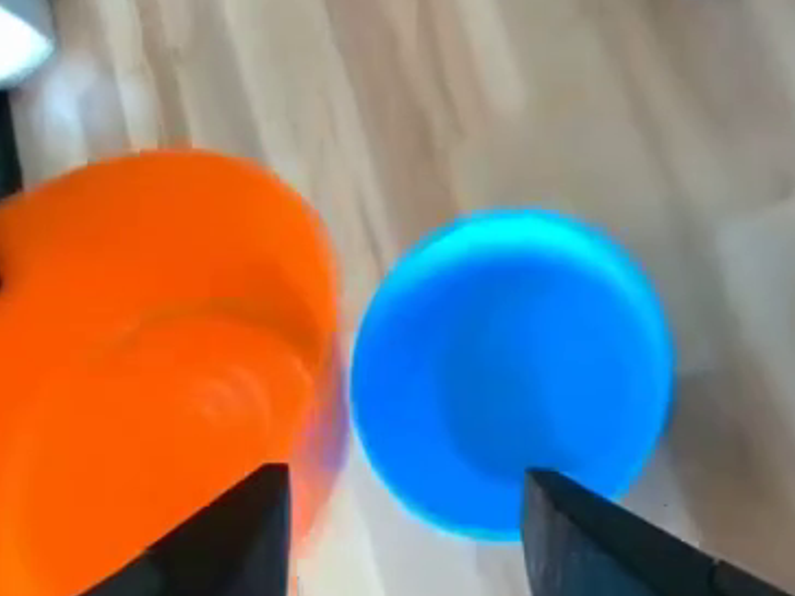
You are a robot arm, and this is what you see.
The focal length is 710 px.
The blue bowl at [512, 372] is located 185 millimetres from the end effector's fingertips.
